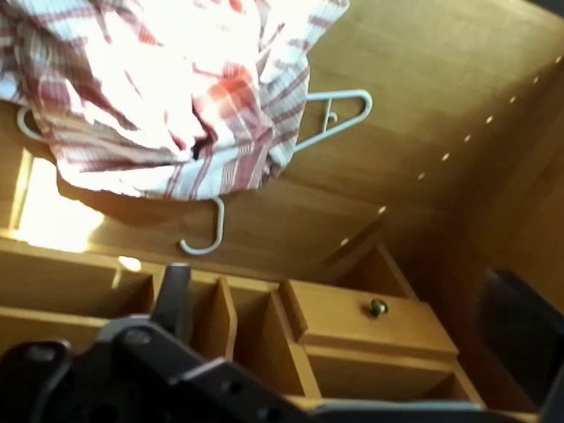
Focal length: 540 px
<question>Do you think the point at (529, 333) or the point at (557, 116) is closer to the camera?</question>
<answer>the point at (529, 333)</answer>
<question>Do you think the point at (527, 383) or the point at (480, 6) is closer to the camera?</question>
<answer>the point at (527, 383)</answer>
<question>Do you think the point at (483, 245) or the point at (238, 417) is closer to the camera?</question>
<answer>the point at (238, 417)</answer>
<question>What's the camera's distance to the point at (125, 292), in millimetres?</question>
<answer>approx. 573 millimeters</answer>
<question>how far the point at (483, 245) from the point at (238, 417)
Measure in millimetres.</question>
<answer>approx. 781 millimeters</answer>
